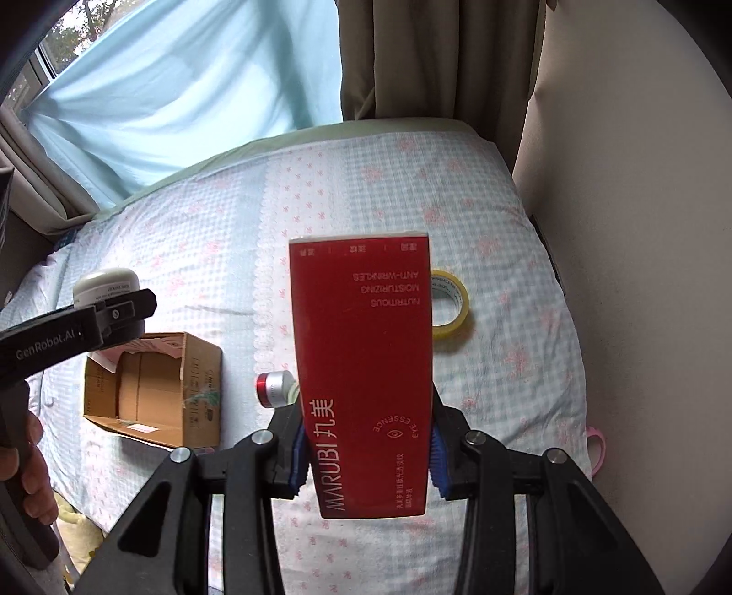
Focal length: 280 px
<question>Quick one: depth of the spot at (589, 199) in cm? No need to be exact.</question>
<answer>40 centimeters</answer>
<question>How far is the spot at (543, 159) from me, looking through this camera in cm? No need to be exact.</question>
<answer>52 centimeters</answer>
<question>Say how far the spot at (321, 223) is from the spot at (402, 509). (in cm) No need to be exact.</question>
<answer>47 centimeters</answer>
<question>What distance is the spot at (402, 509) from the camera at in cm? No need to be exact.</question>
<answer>8 centimeters</answer>
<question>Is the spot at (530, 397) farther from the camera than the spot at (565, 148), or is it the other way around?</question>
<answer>the spot at (565, 148)</answer>
